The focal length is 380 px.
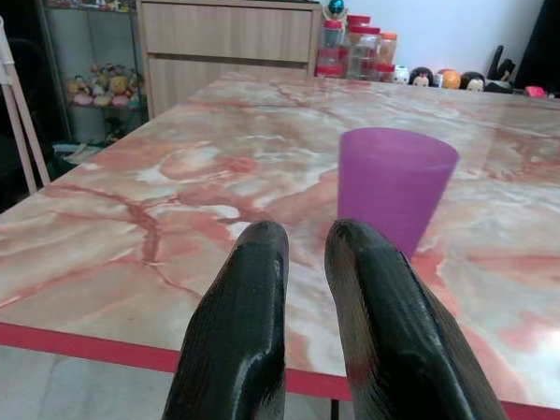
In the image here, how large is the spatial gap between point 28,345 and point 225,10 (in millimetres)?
1213

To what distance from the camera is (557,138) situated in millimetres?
592

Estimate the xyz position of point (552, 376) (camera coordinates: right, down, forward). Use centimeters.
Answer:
(14.1, 8.6, 19.6)

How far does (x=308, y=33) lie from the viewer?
1199 mm

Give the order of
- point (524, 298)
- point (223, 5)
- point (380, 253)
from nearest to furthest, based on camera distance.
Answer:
point (380, 253), point (524, 298), point (223, 5)

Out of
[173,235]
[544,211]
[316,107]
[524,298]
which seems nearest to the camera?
[524,298]

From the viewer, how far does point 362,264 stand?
0.074 meters

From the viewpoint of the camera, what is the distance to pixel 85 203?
33.2 centimetres

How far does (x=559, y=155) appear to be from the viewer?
51.9 cm

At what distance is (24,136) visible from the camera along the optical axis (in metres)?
1.034

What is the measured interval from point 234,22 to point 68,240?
3.677 feet

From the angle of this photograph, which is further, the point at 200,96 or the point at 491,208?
the point at 200,96

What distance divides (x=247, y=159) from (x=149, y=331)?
261mm

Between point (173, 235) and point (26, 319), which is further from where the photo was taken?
point (173, 235)

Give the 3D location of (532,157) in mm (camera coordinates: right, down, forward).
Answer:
(338, -70, 505)

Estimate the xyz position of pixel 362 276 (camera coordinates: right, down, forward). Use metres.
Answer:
(0.015, 0.013, 0.071)

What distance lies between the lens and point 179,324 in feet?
0.712

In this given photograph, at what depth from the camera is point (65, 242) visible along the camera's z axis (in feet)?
0.917

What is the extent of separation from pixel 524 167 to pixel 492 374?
0.359 m

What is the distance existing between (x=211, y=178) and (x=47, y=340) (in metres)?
0.215

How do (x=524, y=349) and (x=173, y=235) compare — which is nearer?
(x=524, y=349)

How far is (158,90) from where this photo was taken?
1.353m

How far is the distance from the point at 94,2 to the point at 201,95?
3.857 ft
